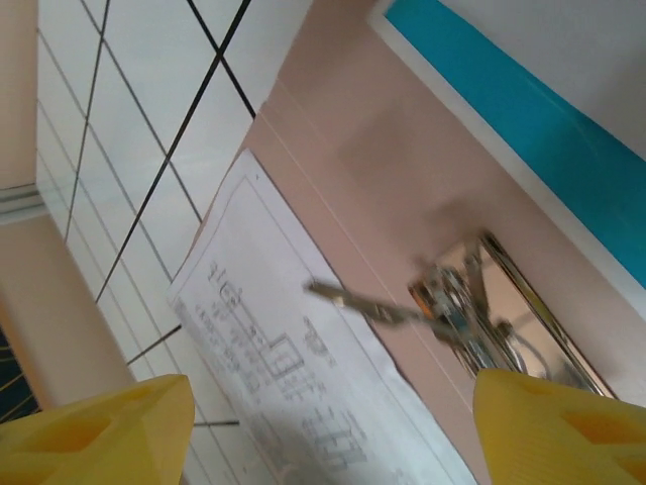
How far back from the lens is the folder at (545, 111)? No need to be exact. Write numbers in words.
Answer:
Eleven centimetres
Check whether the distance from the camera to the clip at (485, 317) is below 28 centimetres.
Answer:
Yes
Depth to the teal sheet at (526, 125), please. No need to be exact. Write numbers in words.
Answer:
Eleven centimetres
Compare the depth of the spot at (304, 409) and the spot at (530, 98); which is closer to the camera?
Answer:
The spot at (530, 98)
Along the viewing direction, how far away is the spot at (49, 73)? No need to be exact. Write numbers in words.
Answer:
Thirty-eight centimetres
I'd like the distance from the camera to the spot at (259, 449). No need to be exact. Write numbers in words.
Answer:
Thirty-three centimetres
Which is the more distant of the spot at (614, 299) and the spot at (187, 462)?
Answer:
The spot at (187, 462)
